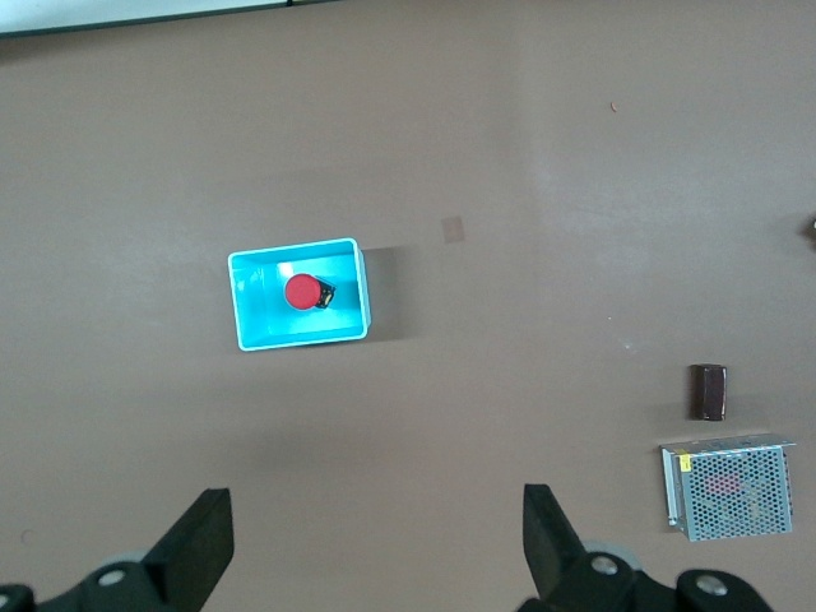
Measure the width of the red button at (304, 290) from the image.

3.7cm

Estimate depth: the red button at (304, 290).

52.1cm

